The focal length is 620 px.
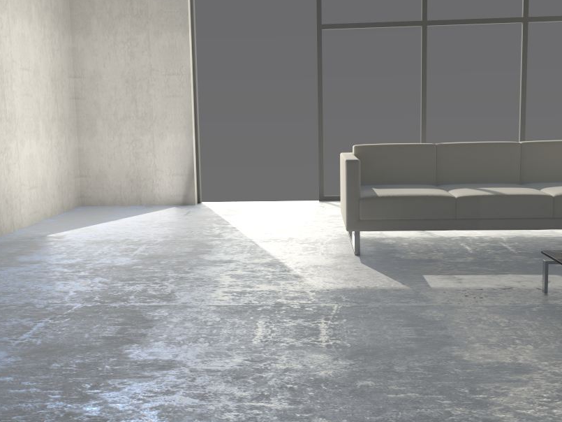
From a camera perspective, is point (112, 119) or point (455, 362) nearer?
point (455, 362)

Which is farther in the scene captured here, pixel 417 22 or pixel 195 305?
pixel 417 22

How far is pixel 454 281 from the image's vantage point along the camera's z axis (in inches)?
127

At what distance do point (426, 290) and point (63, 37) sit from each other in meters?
4.49

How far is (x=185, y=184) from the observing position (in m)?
6.24

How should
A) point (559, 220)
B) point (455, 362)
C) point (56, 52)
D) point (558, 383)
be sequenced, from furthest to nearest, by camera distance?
point (56, 52)
point (559, 220)
point (455, 362)
point (558, 383)

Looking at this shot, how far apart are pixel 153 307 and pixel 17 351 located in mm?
672

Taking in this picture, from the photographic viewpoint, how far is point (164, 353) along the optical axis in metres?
2.29

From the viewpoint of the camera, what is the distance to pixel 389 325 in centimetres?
256

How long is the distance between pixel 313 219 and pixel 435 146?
131 cm

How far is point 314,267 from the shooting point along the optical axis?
3550mm

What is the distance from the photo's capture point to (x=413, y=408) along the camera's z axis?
6.04ft

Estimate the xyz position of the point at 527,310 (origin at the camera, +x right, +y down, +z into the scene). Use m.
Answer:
(1.07, 0.43, 2.73)

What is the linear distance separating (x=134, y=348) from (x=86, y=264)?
1538mm

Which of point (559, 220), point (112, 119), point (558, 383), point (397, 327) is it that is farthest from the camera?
point (112, 119)

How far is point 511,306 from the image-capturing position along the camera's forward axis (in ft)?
9.15

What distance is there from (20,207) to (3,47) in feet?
4.21

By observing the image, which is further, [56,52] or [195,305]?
[56,52]

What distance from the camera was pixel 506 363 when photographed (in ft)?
7.08

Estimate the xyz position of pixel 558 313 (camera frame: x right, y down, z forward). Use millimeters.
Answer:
(1179, 434, 2683)

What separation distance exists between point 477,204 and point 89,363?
248 centimetres

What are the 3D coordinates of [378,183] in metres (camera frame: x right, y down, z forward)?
(0.68, -0.19, 4.36)

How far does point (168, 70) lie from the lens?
19.9 feet
